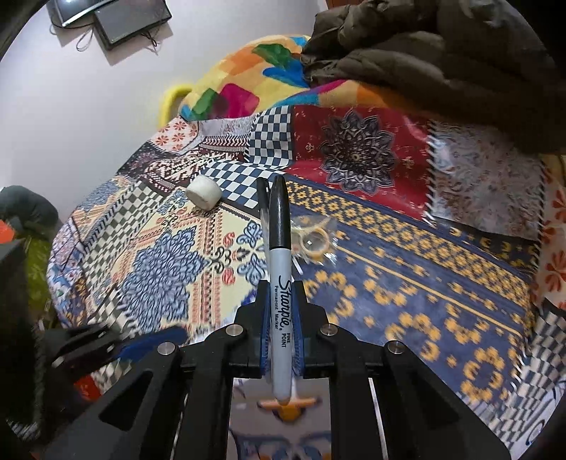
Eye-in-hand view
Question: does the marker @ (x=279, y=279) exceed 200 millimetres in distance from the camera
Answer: no

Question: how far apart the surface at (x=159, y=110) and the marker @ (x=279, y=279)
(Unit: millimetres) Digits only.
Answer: 1288

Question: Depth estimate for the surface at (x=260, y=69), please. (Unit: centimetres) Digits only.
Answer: 43.6

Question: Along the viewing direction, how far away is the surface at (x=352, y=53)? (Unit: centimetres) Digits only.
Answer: 21.7

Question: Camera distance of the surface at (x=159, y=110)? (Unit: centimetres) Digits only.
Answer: 95.4

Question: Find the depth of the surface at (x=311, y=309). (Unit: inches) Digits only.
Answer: 3.6

